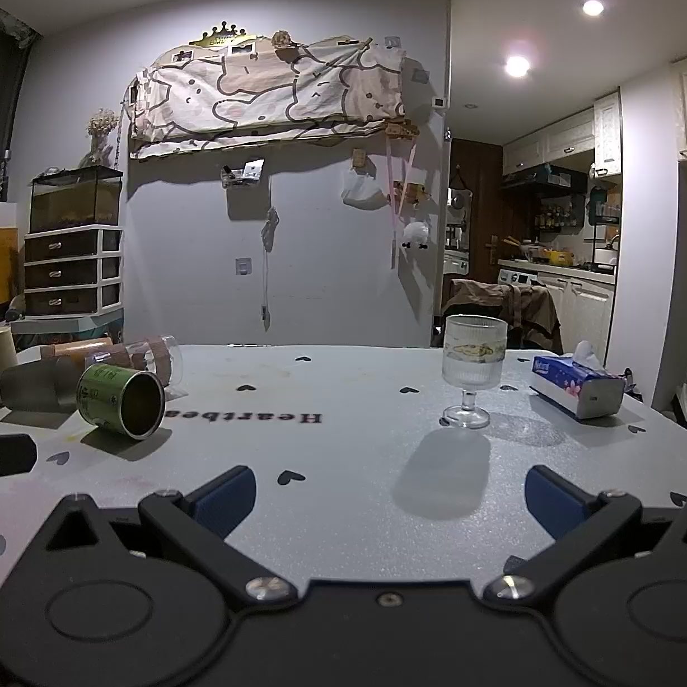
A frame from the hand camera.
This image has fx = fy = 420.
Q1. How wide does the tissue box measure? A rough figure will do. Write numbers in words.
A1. six centimetres

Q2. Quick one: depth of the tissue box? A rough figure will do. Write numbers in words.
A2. fifty centimetres

